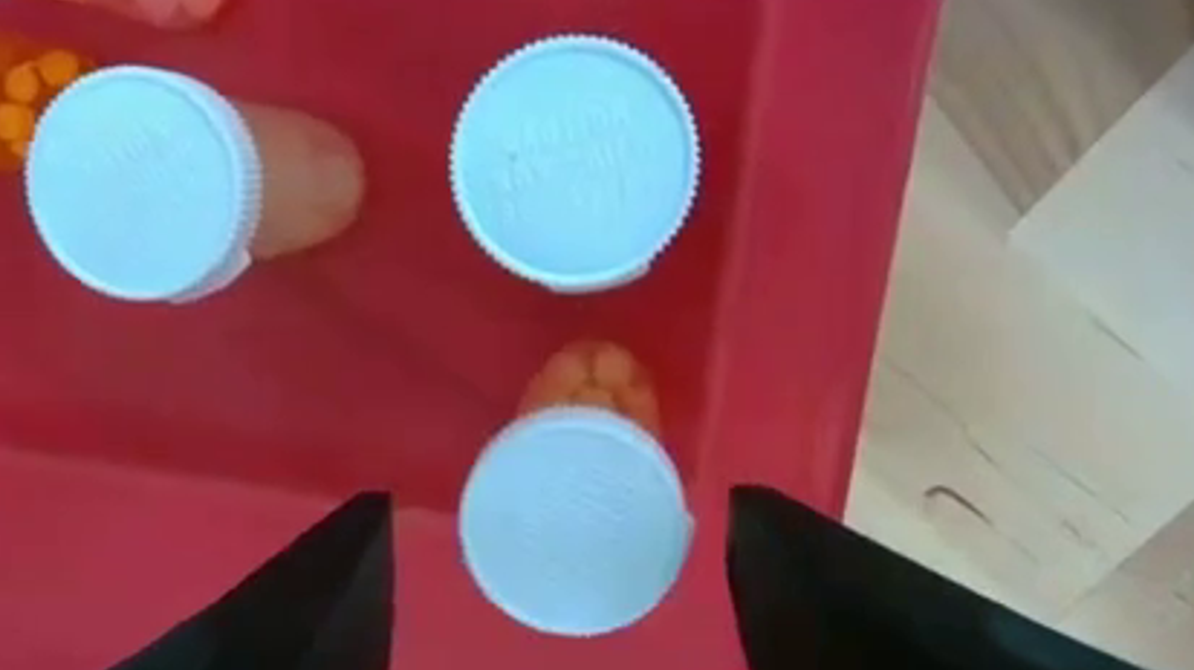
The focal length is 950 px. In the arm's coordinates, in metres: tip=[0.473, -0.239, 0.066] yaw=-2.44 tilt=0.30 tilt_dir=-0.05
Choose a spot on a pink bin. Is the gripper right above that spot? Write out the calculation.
Pink bin: pixel (437, 359)
Spot straight below the gripper: (584, 541)
Gap right in the picture ≈ -0.034 m
Gap up in the picture ≈ 0.012 m
Picture right, in the arm's axes = (cos(yaw), sin(yaw)) = (cos(-2.44), sin(-2.44)) = (-0.764, -0.645)
Picture up, in the arm's axes = (-sin(yaw), cos(yaw)) = (0.645, -0.764)
Move = gap right * picture right + gap up * picture up = -0.034 * (-0.764, -0.645) + 0.012 * (0.645, -0.764) = (0.034, 0.013) m
Goal = tip + move = (0.473, -0.239) + (0.034, 0.013) = (0.507, -0.226) m
Distance to move = sqrt(0.034^2 + 0.013^2) = 0.036 m
Lined up (within 0.02 m)? 0.036 >= 0.02, so no
